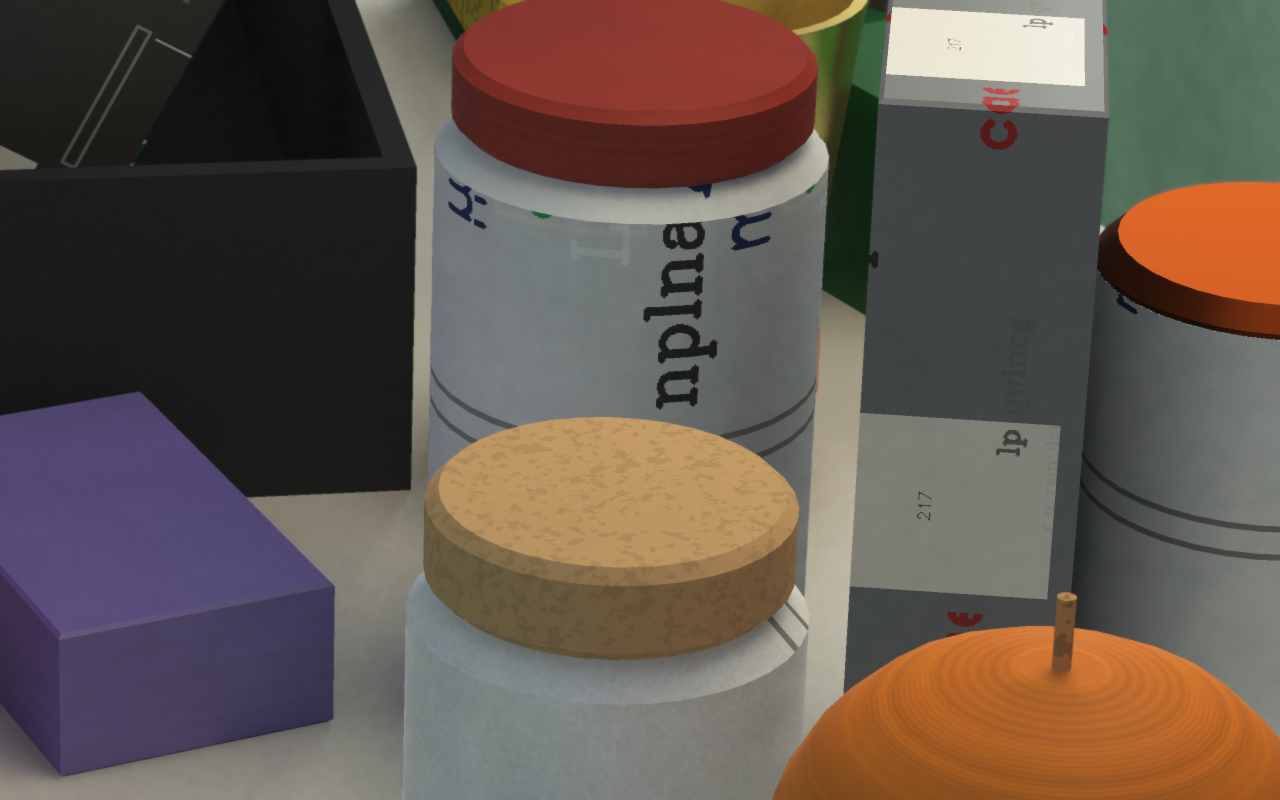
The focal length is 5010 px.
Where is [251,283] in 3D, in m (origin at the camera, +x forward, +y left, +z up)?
(1.054, 0.082, 0.025)

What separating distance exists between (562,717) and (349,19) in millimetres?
426

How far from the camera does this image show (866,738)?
2.089ft

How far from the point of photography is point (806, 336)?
36.96 inches

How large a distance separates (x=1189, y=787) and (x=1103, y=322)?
11.20 inches

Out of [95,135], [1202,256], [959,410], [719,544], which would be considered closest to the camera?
[719,544]

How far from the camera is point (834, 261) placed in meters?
1.182

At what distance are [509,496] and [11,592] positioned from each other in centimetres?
24.8

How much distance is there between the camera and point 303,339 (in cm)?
106.2

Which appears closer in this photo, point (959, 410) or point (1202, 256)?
point (959, 410)

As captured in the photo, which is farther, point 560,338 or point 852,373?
point 852,373

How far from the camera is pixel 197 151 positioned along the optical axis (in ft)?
4.092

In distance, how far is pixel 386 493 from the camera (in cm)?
107.9

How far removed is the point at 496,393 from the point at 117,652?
92mm

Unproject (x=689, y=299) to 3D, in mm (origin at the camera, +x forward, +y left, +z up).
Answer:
(913, -9, 18)

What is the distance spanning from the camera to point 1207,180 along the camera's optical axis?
10.127 feet

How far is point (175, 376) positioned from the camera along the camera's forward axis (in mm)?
1060

